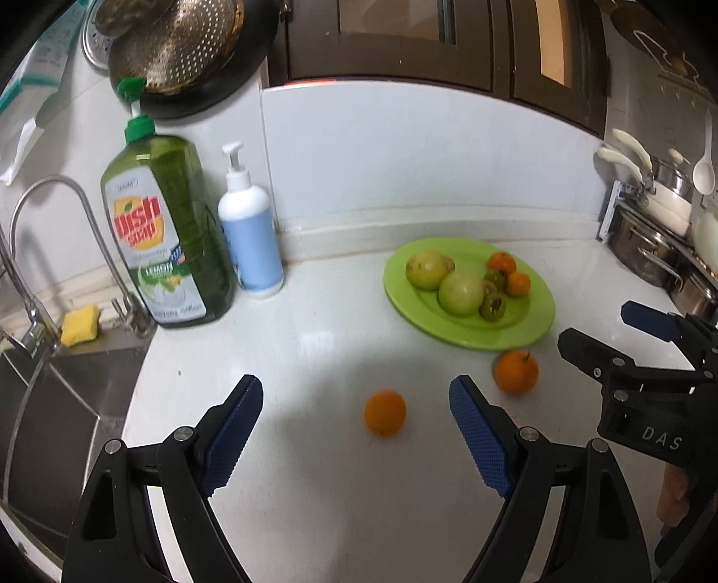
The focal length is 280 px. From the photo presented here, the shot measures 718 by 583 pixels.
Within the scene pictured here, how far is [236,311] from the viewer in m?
0.317

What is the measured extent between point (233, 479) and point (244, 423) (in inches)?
5.10

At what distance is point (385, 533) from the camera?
0.451 ft

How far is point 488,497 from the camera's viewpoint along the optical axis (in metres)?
0.149

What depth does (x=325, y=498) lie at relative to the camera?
6.26 inches

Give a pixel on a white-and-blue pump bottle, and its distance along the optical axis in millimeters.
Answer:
(251, 233), 272 millimeters

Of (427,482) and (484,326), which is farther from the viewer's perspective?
(484,326)

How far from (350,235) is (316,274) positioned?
0.075m

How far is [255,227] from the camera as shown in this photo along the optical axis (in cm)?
26.9

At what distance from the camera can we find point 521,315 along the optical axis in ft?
0.919

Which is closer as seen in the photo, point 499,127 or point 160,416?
point 160,416

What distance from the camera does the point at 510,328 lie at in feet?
0.865

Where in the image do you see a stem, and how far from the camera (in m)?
(528, 356), 0.202 m

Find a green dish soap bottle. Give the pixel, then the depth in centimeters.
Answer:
(168, 233), 21.5 centimeters

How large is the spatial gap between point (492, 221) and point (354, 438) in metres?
0.400

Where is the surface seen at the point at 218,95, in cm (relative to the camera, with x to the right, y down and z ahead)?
(-16.1, -24.6, 22.5)

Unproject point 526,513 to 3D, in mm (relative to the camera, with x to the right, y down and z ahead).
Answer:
(39, 48, 41)

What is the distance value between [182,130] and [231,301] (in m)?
0.240

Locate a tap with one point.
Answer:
(98, 237)

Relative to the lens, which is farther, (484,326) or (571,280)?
(571,280)

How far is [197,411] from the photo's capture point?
0.691ft
